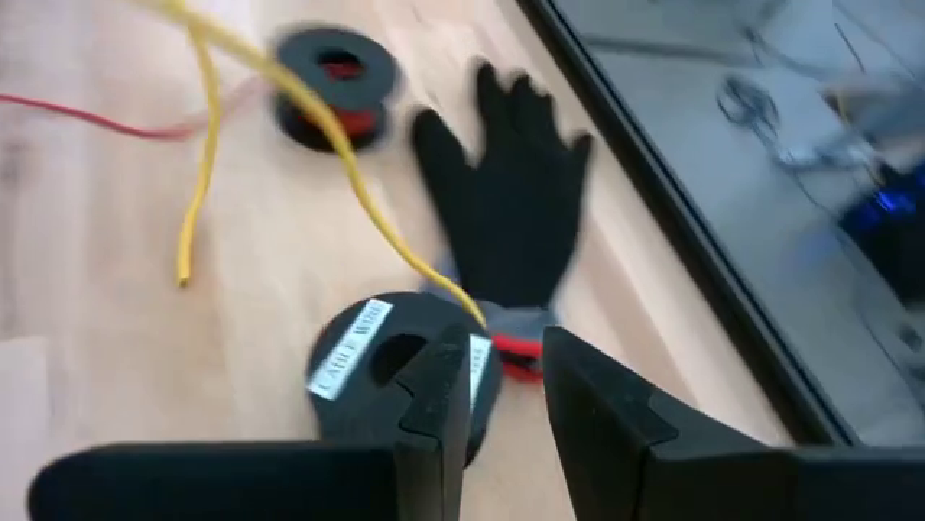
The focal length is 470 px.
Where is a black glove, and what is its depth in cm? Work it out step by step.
Location: (506, 201)
Edge pixels: (423, 173), (580, 198)
Size in pixels = sqrt((580 - 423)**2 + (198 - 173)**2) = 159 px
Physical size ~ 9.6 cm
Distance = focal length * physical size / size in pixels = 470 * 9.6 / 159 = 28.4 cm
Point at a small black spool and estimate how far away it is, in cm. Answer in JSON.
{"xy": [399, 320], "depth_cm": 17.6}
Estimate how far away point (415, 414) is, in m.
0.064
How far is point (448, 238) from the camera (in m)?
0.249
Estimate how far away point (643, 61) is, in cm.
211.1
